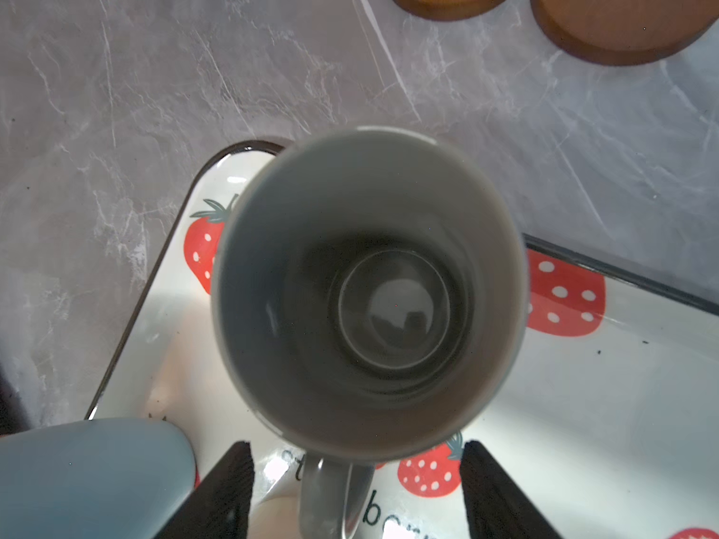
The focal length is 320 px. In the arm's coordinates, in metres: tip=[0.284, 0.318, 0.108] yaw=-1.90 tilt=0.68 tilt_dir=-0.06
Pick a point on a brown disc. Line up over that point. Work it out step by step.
Brown disc: at (611, 32)
Going straight down, the gripper lands at: (358, 458)
Offset right in the picture ≈ 0.132 m
Offset up in the picture ≈ 0.194 m
Picture right, in the arm's axes = (cos(yaw), sin(yaw)) = (cos(-1.90), sin(-1.90)) = (-0.323, -0.946)
Picture up, in the arm's axes = (-sin(yaw), cos(yaw)) = (0.946, -0.323)
Move = offset right · picture right + offset up · picture up = 0.132 · (-0.323, -0.946) + 0.194 · (0.946, -0.323) = (0.141, -0.188) m
Goal = tip + move = (0.284, 0.318) + (0.141, -0.188) = (0.425, 0.130) m
Distance to move = √(0.141² + (-0.188)²) = 0.235 m
Already lined up (within 0.02 m)? 0.235 ≥ 0.02, so no
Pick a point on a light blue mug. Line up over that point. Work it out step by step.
Light blue mug: at (54, 497)
Going straight down, the gripper lands at: (358, 458)
Offset right in the picture ≈ -0.119 m
Offset up in the picture ≈ -0.023 m
Picture right, in the arm's axes = (cos(yaw), sin(yaw)) = (cos(-1.90), sin(-1.90)) = (-0.323, -0.946)
Picture up, in the arm's axes = (-sin(yaw), cos(yaw)) = (0.946, -0.323)
Move = offset right · picture right + offset up · picture up = -0.119 · (-0.323, -0.946) + (-0.023) · (0.946, -0.323) = (0.017, 0.120) m
Goal = tip + move = (0.284, 0.318) + (0.017, 0.120) = (0.301, 0.438) m
Distance to move = √(0.017² + 0.120²) = 0.121 m
Already lined up (within 0.02 m)? 0.121 ≥ 0.02, so no
